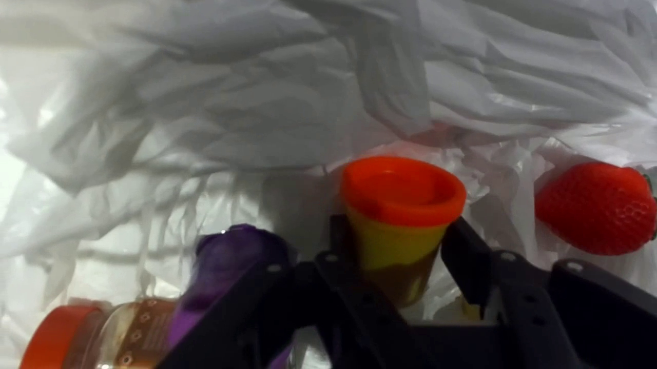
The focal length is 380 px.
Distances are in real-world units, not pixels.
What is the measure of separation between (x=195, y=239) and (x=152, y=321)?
3.9 cm

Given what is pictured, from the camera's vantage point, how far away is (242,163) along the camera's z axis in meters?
0.15

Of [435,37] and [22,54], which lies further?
[435,37]

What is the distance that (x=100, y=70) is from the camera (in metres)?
0.10

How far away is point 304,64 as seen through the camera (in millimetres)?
123

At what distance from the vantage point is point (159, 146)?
131 millimetres

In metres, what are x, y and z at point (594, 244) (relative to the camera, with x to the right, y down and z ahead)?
(0.123, 0.027, 0.175)

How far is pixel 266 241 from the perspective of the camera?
0.17 m

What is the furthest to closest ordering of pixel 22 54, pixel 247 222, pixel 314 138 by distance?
1. pixel 247 222
2. pixel 314 138
3. pixel 22 54

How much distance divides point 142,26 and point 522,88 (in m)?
0.12

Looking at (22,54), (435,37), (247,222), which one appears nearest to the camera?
(22,54)

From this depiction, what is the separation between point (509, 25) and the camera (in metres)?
0.11

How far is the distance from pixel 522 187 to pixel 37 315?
0.791 ft

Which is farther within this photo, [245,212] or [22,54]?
[245,212]

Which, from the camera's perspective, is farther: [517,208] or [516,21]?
[517,208]

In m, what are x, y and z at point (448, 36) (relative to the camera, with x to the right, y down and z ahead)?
(0.036, -0.045, 0.113)

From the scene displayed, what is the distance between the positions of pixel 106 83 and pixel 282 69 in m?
0.05

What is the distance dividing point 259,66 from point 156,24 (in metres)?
0.03

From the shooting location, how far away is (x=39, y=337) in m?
0.15

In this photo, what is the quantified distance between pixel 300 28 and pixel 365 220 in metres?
0.07

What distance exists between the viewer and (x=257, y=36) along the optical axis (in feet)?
0.36

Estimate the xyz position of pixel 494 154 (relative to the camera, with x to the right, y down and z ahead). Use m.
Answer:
(0.076, -0.015, 0.175)

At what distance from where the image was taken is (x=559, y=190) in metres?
0.18
